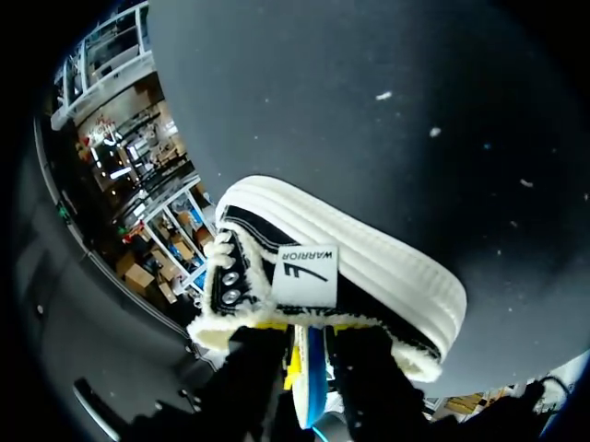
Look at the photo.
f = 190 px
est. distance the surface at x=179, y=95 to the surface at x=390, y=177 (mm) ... 338
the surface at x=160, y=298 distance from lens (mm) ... 2825
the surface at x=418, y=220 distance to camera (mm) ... 83
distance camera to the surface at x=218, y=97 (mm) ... 132
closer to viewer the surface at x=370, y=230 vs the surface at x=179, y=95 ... surface at x=370, y=230
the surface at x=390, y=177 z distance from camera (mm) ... 81
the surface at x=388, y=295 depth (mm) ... 88
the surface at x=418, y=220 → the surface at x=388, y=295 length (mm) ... 40
